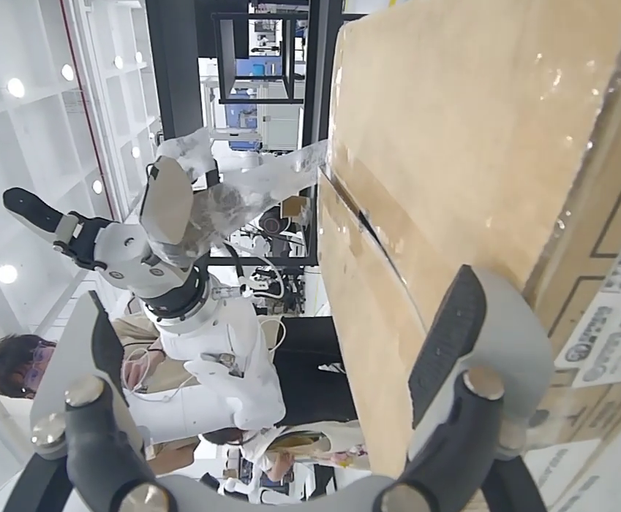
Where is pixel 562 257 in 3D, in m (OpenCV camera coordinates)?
(0.061, 0.001, 0.086)

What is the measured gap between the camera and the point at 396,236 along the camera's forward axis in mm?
174

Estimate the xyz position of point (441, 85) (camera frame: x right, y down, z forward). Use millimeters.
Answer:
(48, -61, 128)

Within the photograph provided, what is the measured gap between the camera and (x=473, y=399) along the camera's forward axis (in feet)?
0.231

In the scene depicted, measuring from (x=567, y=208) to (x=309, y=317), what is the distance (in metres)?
1.056

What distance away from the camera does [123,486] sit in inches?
2.32

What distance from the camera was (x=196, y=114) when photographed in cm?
91.2

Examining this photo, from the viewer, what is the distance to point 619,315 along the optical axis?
0.097 metres

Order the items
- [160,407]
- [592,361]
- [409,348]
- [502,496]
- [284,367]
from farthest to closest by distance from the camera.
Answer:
[284,367], [160,407], [409,348], [592,361], [502,496]

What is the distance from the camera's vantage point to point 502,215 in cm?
9.8

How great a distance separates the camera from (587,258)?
3.42 inches

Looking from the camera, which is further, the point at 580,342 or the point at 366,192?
the point at 366,192

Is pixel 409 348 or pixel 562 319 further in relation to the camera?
pixel 409 348

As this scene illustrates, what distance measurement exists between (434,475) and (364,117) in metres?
0.201

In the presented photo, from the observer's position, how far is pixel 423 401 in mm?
87

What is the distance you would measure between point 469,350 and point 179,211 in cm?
20.8

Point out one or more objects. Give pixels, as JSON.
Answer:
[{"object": "film", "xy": [245, 192]}]

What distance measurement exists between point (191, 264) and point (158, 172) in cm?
9.9
